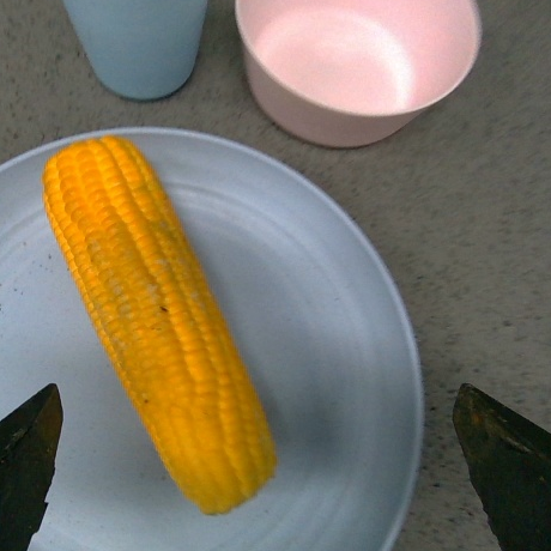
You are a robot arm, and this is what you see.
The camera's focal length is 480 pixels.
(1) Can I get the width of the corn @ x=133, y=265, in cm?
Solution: Around 4.4 centimetres across.
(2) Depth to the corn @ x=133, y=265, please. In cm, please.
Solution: The camera is 17.4 centimetres from the corn @ x=133, y=265.
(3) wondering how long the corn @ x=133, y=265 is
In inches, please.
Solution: Looks like 5.9 inches.
